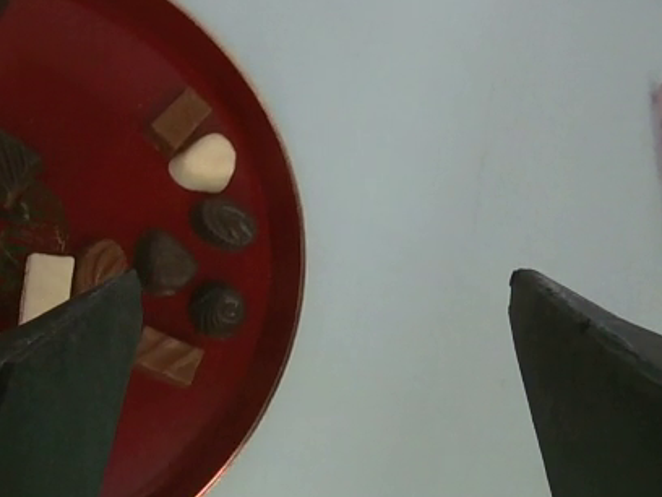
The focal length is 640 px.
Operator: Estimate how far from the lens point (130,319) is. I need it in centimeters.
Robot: about 14.5 cm
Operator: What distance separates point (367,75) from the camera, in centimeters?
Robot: about 41.4 cm
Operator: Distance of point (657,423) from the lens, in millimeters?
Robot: about 83 mm
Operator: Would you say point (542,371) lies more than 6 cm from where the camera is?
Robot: yep
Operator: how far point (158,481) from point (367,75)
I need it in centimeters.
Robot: about 27.1 cm
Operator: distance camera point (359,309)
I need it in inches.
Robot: about 14.9 in
